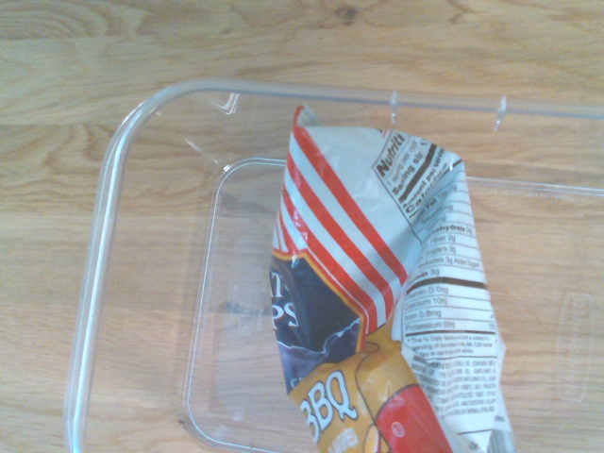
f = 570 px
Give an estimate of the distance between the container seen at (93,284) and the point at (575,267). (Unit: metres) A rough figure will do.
0.25 m.
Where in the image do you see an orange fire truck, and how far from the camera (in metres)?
I can't tell, because I don't see any orange fire truck.
